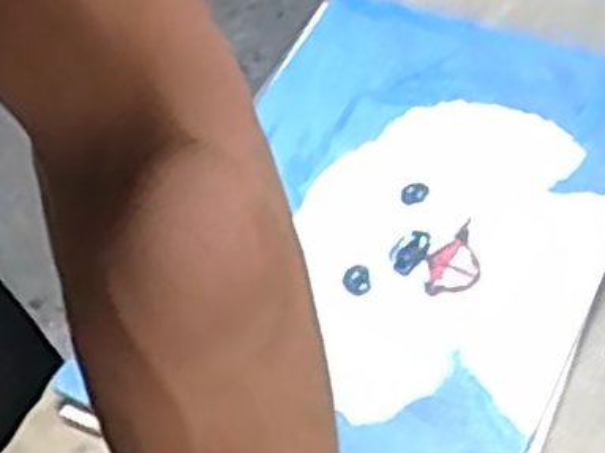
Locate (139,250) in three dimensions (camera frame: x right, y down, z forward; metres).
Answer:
(-0.042, 0.006, 0.275)

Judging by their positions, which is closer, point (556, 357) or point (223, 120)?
point (223, 120)

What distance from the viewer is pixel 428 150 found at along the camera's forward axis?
0.57 m

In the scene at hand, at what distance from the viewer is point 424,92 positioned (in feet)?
1.93

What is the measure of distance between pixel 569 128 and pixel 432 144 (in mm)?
78

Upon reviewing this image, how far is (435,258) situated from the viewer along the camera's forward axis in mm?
533

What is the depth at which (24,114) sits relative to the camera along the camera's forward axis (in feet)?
0.88

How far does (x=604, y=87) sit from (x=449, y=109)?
0.296ft

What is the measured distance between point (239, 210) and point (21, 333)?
32.7 centimetres

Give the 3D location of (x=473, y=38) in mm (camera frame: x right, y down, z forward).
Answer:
(102, -113, 607)

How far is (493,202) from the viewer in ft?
1.78

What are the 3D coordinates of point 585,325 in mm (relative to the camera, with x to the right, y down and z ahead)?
(141, 50, 499)

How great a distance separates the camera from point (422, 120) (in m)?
0.59

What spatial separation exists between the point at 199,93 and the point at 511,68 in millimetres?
365

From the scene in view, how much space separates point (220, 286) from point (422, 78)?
34.5 centimetres

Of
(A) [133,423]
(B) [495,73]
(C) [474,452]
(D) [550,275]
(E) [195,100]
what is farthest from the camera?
(B) [495,73]

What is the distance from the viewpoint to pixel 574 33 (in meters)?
0.62

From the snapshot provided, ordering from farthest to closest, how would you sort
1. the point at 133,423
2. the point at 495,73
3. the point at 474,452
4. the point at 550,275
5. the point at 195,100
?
the point at 495,73
the point at 550,275
the point at 474,452
the point at 133,423
the point at 195,100

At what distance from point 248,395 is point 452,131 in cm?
33.3

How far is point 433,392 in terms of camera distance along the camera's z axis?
19.24 inches

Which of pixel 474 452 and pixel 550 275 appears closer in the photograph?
pixel 474 452

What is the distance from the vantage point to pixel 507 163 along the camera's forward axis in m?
0.56

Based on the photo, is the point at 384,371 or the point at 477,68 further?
the point at 477,68
